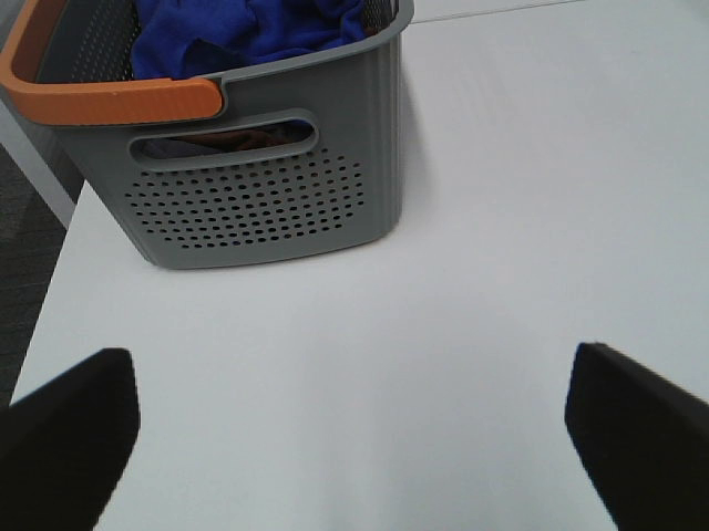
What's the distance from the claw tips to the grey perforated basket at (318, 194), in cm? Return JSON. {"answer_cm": 28.9}
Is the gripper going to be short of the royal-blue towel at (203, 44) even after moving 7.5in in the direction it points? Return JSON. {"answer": true}
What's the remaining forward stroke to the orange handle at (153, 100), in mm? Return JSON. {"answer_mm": 218}
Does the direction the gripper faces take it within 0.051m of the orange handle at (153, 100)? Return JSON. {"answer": false}
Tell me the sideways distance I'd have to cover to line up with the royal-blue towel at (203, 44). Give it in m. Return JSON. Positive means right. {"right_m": -0.121}
